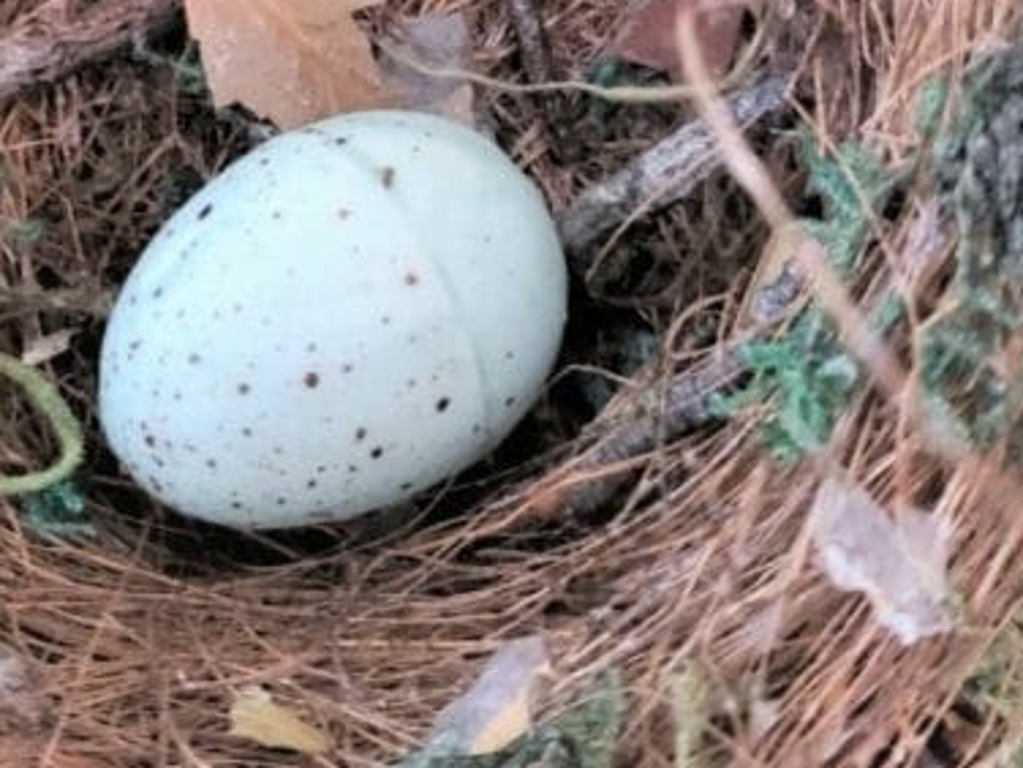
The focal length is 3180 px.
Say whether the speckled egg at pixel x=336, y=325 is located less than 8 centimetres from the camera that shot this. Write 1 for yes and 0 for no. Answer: 0
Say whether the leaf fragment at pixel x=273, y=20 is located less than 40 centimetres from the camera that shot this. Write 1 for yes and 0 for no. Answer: 1
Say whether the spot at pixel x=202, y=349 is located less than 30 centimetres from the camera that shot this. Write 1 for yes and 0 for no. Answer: 1
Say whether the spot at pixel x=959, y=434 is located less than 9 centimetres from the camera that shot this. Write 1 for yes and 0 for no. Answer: 0
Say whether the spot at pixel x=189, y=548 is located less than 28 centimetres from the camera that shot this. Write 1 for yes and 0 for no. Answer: 1
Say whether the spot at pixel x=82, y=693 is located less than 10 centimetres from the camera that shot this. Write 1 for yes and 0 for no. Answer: 0
